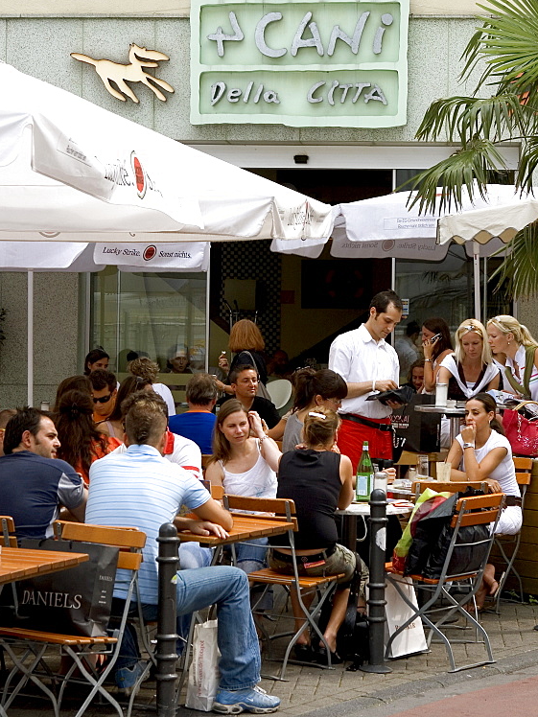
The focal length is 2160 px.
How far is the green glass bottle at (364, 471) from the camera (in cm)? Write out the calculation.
Opposite edges: (367, 441), (363, 502)
Real span ≈ 37.2 cm
Apparent span = sqrt((367 - 363)^2 + (502 - 441)^2) = 61 px
Depth = focal length * real span / apparent span = 2160 * 37.2 / 61 = 1317.2 cm
